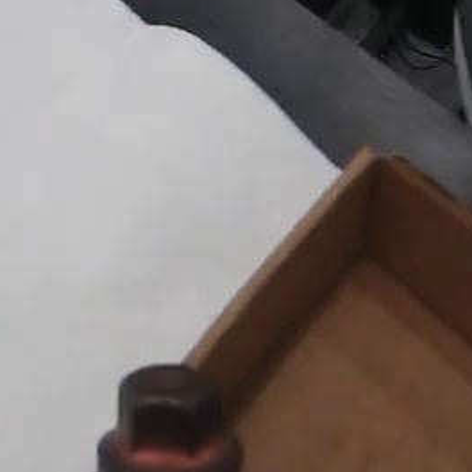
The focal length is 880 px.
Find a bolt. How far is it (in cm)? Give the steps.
Location: (167, 413)
Endpoints: (118, 406), (222, 406)
Apparent span = 222 - 118 = 104 px
True span: about 1.3 cm
Distance from the camera = focal length * true span / apparent span = 880 * 1.3 / 104 = 11.0 cm
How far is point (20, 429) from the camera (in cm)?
27.8
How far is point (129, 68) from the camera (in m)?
0.38
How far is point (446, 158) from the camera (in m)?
0.36
